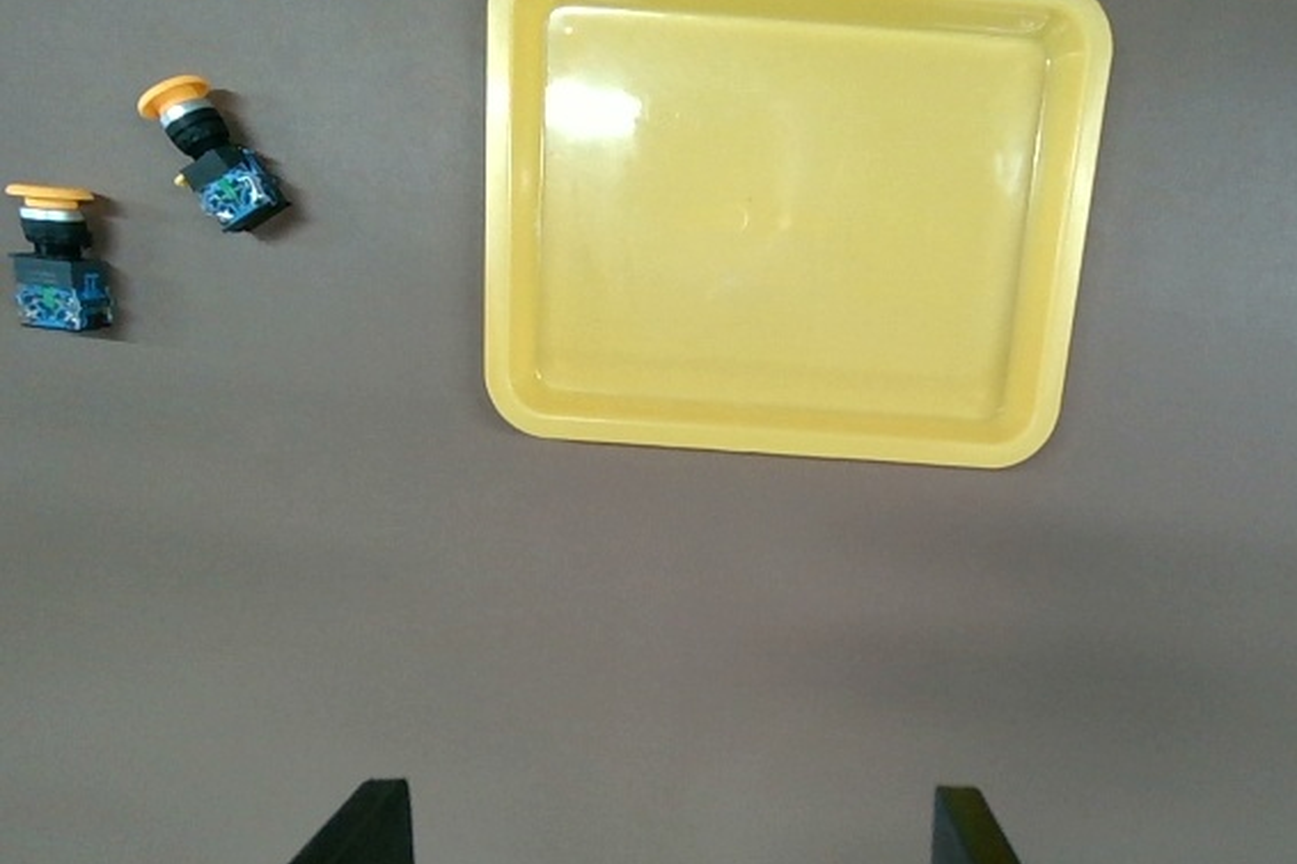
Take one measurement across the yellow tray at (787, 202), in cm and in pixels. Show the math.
True size ≈ 33.5 cm
Opposite edges: (487, 183), (1083, 226)
Apparent size = √((1083 − 487)² + (226 − 183)²) = 598 px
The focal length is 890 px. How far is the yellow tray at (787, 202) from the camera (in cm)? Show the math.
Distance from the camera = focal length × true size / apparent size = 890 × 33.5 / 598 = 49.9 cm
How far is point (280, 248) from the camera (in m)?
0.522
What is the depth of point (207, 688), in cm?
58.4
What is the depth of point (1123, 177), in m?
0.511
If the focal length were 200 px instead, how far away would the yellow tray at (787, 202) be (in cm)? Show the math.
Distance from the camera = focal length × true size / apparent size = 200 × 33.5 / 598 = 11.2 cm
